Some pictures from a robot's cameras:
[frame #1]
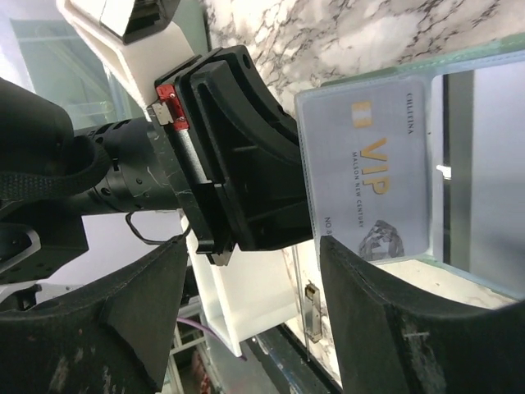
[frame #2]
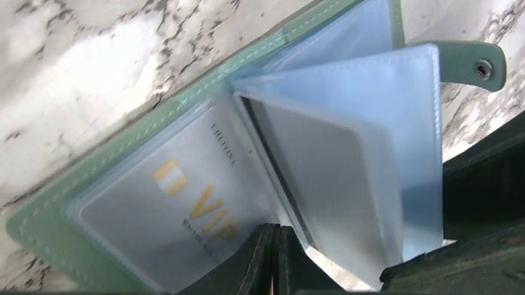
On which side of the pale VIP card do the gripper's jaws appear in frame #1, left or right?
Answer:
left
